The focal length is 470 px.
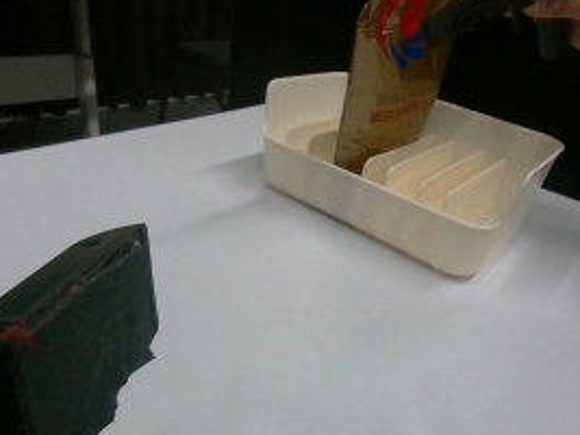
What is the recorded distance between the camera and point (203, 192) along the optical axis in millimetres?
423

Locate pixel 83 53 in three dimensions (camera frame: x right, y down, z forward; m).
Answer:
(-0.693, -0.555, 1.676)

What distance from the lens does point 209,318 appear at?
28.4cm

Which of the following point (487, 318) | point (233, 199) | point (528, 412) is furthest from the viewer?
point (233, 199)

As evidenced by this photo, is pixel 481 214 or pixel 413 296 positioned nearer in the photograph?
pixel 413 296

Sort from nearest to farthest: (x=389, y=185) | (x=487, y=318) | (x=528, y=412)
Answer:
(x=528, y=412), (x=487, y=318), (x=389, y=185)

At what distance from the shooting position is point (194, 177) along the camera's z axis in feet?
1.47

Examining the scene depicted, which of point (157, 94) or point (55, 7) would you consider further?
point (157, 94)

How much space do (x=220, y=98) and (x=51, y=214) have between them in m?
2.41

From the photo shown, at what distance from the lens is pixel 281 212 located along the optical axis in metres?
0.41

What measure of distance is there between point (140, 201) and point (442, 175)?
9.65 inches

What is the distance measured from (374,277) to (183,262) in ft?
0.44

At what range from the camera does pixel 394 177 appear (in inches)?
14.44

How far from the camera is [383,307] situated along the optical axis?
12.12 inches

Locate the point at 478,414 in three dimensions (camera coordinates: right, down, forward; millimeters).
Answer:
(100, 104, 238)

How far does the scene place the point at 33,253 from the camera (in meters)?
0.32

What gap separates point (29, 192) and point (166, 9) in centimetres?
227.0

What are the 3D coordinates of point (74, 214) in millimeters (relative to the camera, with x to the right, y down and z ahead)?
(-160, -2, 369)

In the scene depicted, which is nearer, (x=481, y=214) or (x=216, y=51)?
(x=481, y=214)

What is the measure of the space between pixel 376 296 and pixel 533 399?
0.371 ft

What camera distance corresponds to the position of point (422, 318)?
0.994 feet

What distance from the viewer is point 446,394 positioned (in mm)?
248

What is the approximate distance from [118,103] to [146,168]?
7.133 feet
